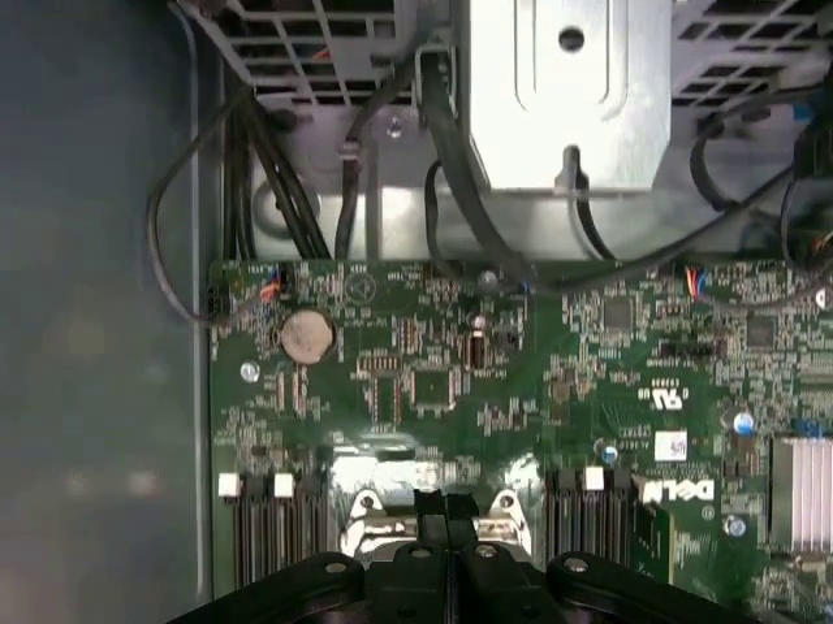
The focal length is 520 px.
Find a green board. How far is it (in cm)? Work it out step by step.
Pixel: (430, 382)
Edge pixels: (211, 423), (769, 446)
Size in the image = sqrt((769 - 211)^2 + (446 - 423)^2) = 558 px
Actual size ≈ 22.7 cm
Distance = focal length * actual size / size in the image = 520 * 22.7 / 558 = 21.2 cm
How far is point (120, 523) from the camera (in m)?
0.148
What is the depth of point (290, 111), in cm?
21.3
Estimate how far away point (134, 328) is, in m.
0.157
